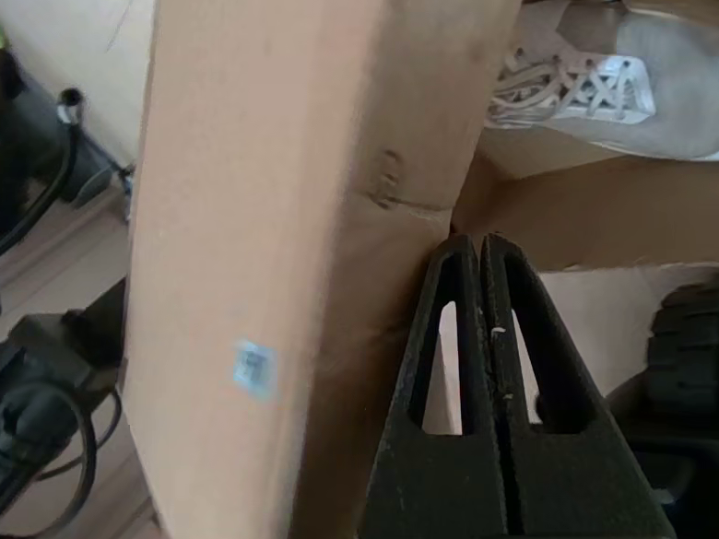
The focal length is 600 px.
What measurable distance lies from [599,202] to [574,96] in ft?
0.301

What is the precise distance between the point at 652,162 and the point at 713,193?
7.7cm

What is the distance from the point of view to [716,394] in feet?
1.146

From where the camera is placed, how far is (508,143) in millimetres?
499

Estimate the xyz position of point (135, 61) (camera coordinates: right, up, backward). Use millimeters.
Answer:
(-310, 293, -873)

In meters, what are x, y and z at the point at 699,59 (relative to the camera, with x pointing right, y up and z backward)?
(0.188, 0.117, -0.308)

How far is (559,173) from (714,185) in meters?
0.157

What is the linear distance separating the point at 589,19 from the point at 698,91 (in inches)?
2.99

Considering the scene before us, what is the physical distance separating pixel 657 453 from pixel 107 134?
3.433 ft

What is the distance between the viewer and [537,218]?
0.462m

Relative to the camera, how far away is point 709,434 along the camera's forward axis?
32.4 cm

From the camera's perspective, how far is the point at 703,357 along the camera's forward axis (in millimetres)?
362

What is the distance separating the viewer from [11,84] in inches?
44.60

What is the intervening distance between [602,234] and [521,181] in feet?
0.481

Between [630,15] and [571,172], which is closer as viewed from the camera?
[630,15]

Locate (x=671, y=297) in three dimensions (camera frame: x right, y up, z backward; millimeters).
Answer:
(234, -21, -420)

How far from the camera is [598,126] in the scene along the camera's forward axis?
1.209 feet

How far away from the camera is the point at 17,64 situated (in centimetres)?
113.3

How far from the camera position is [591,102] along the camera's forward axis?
357 millimetres
